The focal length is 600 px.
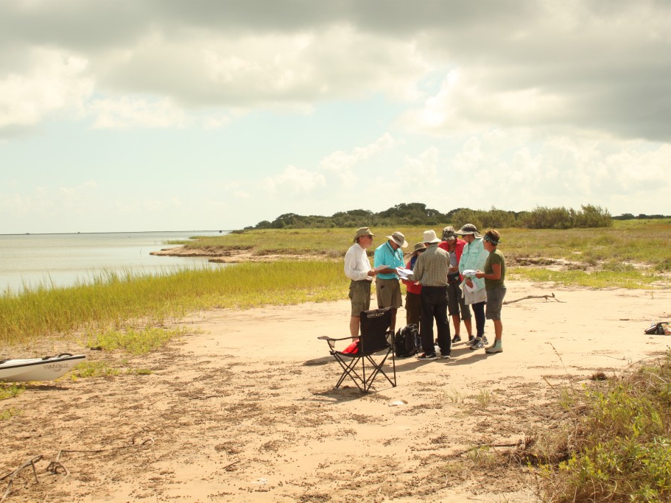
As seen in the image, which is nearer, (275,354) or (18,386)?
(18,386)

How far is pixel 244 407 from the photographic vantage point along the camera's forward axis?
633 centimetres

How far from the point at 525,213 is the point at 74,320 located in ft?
207

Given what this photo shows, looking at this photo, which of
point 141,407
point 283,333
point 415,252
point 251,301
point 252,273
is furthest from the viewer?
point 252,273

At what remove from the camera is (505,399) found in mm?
6035

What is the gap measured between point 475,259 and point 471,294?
527mm

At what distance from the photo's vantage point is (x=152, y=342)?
1064cm

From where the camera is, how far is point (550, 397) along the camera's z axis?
234 inches

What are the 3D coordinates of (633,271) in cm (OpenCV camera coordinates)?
(1009, 68, 2026)

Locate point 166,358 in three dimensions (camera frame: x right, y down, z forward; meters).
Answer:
(-2.61, 1.65, 9.36)

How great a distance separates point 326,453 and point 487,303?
14.2 feet

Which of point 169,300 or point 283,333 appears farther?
point 169,300

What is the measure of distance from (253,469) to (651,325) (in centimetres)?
757

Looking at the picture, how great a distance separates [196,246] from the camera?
202 ft

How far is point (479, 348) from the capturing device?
8.72 meters

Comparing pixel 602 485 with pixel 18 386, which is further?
pixel 18 386

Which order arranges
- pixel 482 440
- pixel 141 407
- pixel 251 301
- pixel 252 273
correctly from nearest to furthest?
1. pixel 482 440
2. pixel 141 407
3. pixel 251 301
4. pixel 252 273

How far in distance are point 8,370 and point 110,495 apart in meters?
3.93

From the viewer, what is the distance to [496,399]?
6.04m

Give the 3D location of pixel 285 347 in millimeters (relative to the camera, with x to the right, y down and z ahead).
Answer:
(-807, 1559, 9757)

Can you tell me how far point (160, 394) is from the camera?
7105 mm

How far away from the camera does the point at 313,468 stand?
4.64m

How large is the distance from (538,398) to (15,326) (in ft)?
34.4
